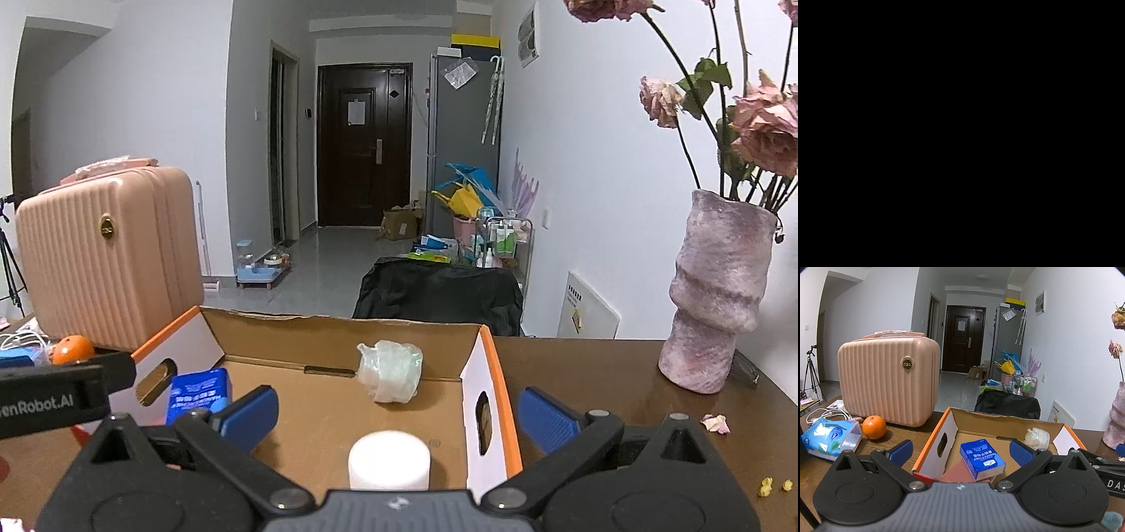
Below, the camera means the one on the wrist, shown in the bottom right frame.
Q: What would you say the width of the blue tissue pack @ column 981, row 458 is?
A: 56 millimeters
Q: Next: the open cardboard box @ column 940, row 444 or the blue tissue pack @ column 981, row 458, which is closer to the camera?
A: the blue tissue pack
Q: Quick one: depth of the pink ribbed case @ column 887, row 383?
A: 345 millimeters
